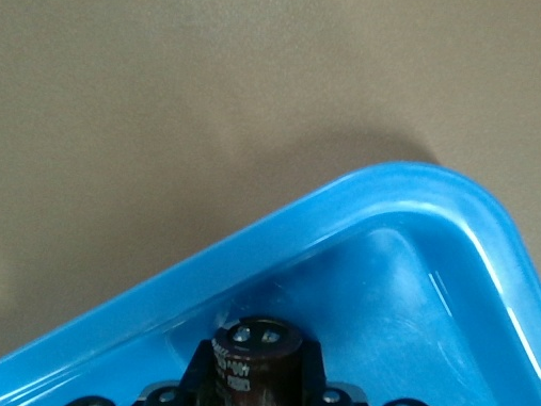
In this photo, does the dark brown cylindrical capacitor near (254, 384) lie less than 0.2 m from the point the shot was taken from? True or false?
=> true
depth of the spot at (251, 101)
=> 14.2 cm
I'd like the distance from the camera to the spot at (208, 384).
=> 13.5 cm
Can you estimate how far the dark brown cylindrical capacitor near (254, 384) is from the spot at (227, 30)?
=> 11.4 cm
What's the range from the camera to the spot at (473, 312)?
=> 13.5 cm
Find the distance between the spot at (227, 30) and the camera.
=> 13.8 cm
